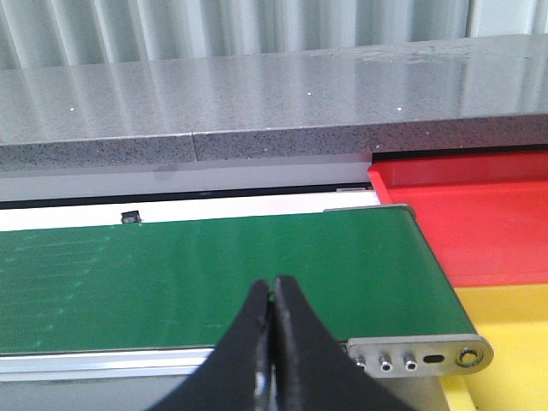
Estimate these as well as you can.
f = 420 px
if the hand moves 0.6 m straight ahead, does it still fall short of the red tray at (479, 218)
No
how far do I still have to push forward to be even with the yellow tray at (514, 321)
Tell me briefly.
Estimated 0.178 m.
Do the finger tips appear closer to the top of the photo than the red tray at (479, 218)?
No.
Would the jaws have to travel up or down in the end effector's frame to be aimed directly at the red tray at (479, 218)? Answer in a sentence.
Move down.
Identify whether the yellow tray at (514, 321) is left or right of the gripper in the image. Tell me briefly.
My answer: right.
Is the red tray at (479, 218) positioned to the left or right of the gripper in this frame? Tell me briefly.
Right, judging by the image.
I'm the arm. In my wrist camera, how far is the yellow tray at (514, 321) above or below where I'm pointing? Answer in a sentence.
Moving 0.136 m down aligns it.
